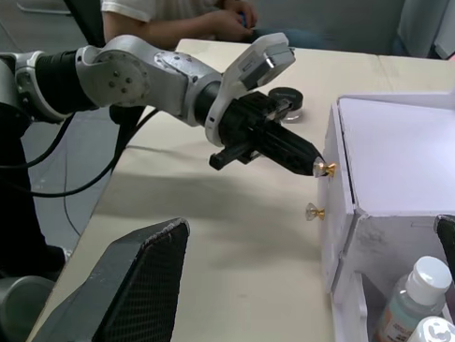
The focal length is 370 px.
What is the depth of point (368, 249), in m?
0.261
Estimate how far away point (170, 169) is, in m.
0.435
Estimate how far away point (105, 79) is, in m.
0.342
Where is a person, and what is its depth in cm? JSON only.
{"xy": [183, 2], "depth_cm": 96.8}
